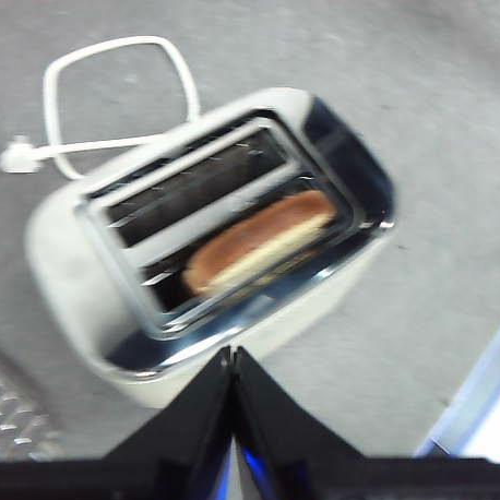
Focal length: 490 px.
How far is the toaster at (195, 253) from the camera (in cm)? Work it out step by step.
Actual size: about 25.1 cm
Opposite edges: (57, 323), (377, 163)
Size in the image = sqrt((377 - 57)^2 + (323 - 163)^2) = 358 px
Distance from the camera = focal length * actual size / size in the image = 490 * 25.1 / 358 = 34.4 cm
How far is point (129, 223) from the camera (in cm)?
37.8
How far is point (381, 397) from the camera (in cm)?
47.8
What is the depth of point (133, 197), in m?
0.357
